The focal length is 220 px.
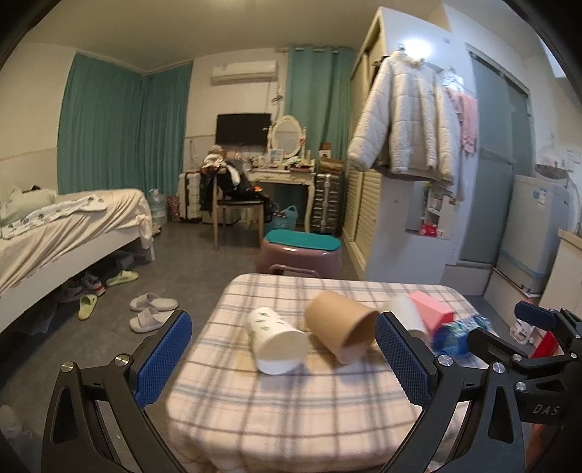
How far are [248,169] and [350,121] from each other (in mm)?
1388

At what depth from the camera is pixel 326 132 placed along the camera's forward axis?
247.1 cm

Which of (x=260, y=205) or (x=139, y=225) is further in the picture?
(x=260, y=205)

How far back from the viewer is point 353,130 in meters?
2.173

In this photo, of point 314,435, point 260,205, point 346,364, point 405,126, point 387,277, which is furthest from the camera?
point 260,205

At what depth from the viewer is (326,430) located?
0.601 ft

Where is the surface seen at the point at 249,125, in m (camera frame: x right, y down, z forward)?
(-0.426, -1.577, 2.532)

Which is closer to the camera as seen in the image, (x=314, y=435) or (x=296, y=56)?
(x=314, y=435)

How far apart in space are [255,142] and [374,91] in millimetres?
2014

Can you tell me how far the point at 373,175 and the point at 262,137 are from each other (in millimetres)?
1601

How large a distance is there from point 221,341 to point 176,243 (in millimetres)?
2016

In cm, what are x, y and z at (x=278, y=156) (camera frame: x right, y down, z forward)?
(-4.7, -112.4, 255.1)

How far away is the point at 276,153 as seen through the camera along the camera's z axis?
2.553 metres

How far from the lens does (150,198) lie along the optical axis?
96.44 inches

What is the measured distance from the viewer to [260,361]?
0.810 ft

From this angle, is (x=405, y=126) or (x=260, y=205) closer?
(x=405, y=126)

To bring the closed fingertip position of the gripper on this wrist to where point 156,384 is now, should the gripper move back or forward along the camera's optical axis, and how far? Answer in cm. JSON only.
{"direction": "back", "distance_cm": 6.4}

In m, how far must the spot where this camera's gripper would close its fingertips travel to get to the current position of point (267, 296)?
0.317

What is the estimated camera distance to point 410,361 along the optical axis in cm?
7.1

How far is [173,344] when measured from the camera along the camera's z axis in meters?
0.086

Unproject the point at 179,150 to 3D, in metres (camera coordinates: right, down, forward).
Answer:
(-1.518, -1.464, 2.829)

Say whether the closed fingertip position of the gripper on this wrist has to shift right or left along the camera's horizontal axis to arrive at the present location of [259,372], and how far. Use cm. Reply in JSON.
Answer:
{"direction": "left", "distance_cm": 3.0}

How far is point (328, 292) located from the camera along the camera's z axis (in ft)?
1.087

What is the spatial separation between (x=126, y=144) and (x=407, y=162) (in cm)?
368.1

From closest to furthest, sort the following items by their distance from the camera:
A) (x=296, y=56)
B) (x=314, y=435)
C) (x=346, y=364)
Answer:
1. (x=314, y=435)
2. (x=346, y=364)
3. (x=296, y=56)

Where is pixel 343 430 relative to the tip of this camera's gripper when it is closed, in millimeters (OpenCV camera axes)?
(68, 167, 51)

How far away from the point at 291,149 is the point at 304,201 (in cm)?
66.6
